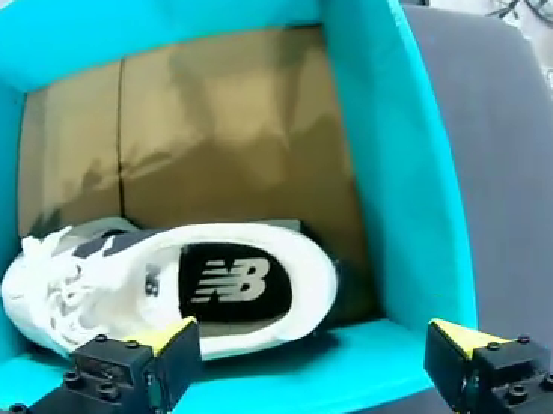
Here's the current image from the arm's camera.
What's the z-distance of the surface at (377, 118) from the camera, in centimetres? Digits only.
19.6
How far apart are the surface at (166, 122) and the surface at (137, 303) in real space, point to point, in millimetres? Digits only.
171
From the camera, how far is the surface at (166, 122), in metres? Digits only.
0.272
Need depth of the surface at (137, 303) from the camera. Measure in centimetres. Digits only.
16.3
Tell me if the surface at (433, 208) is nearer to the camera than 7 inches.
Yes
